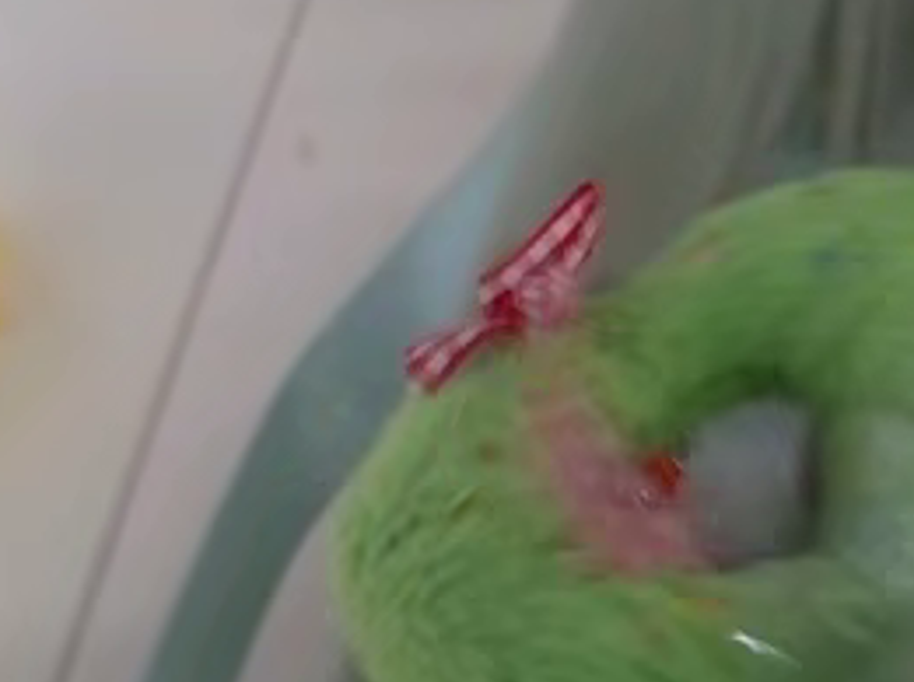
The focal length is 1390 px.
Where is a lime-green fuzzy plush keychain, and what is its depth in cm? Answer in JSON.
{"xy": [555, 631], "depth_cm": 12.3}
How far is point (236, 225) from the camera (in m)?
0.40
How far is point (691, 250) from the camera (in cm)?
14.6
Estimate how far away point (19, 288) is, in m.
0.40
